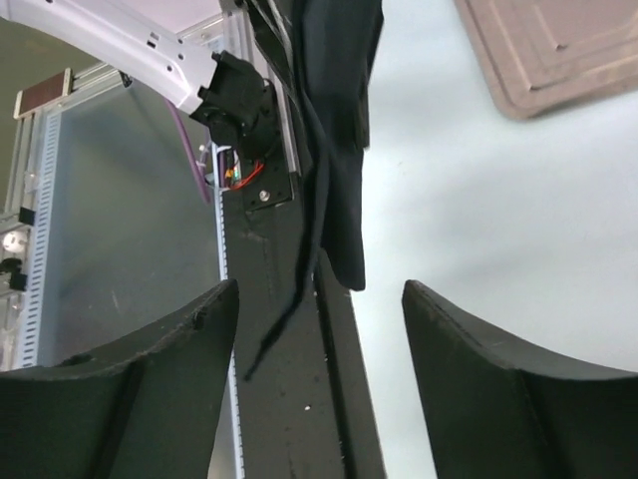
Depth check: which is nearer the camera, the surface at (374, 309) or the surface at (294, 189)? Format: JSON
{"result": "surface at (374, 309)"}
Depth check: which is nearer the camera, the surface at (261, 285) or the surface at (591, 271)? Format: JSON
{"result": "surface at (591, 271)"}
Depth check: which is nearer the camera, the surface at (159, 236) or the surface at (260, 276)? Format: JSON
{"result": "surface at (260, 276)"}
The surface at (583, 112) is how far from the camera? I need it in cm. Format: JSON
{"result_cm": 43.7}
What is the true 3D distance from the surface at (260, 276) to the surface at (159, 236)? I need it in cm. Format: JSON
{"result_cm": 19.5}
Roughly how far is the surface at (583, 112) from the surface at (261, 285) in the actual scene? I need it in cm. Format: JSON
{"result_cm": 43.1}
